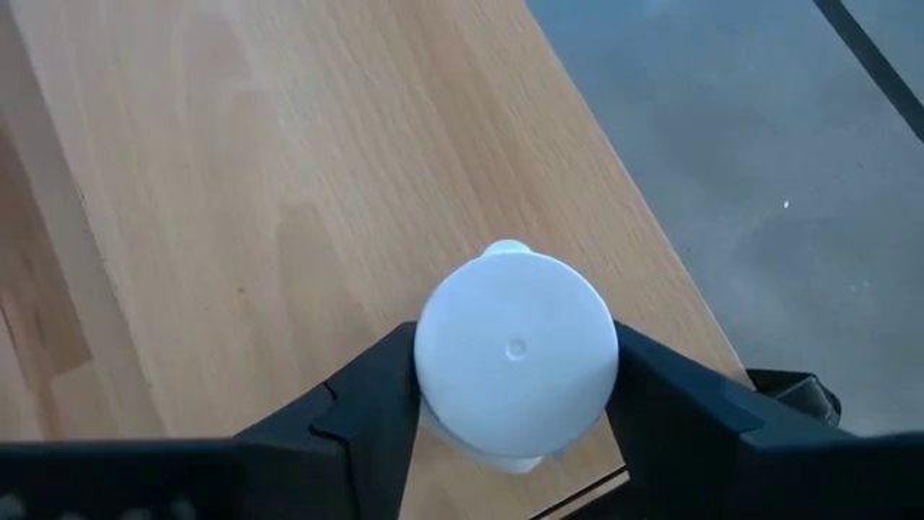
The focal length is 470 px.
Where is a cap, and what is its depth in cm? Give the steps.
Location: (435, 390)
Edge pixels: (447, 434), (583, 276)
Span in the image = sqrt((583 - 447)**2 + (434 - 276)**2) = 208 px
True span ~ 3.9 cm
Distance from the camera = focal length * true span / span in the image = 470 * 3.9 / 208 = 8.8 cm
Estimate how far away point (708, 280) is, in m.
1.19
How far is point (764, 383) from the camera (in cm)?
15.8
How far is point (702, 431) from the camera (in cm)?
6.6
